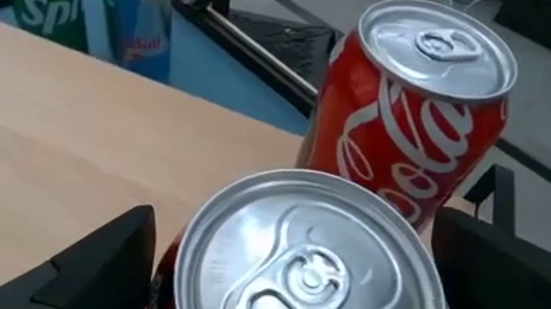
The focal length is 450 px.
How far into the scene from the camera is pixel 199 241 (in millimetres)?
87

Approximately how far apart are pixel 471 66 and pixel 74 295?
136 millimetres

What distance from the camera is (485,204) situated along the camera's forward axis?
0.270 m

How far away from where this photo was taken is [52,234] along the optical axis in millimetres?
214

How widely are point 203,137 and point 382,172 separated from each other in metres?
0.141

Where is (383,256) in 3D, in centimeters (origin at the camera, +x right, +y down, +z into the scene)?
(2.2, 2.1, 9.3)

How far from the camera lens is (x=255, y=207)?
0.094m

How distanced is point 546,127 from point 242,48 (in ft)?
5.660

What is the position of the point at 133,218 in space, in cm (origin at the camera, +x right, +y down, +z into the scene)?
(-2.9, 1.3, 9.2)

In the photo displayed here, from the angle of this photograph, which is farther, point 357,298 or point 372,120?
point 372,120

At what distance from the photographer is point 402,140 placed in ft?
0.478

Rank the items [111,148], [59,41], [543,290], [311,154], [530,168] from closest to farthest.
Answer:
[543,290] < [311,154] < [111,148] < [59,41] < [530,168]

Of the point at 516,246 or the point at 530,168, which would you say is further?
the point at 530,168

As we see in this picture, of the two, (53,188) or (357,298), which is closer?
(357,298)

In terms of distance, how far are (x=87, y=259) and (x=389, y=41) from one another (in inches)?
4.66

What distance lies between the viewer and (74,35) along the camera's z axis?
451 millimetres

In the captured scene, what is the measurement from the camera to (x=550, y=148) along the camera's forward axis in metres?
1.767

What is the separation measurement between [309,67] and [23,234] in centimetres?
83.8

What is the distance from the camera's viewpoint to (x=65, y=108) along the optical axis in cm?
26.6

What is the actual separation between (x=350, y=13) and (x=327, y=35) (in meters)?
1.317

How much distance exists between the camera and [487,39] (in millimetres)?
161

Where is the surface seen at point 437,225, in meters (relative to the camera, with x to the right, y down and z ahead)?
(0.037, 0.016, 0.104)

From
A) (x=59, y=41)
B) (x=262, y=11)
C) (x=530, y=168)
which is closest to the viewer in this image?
(x=59, y=41)
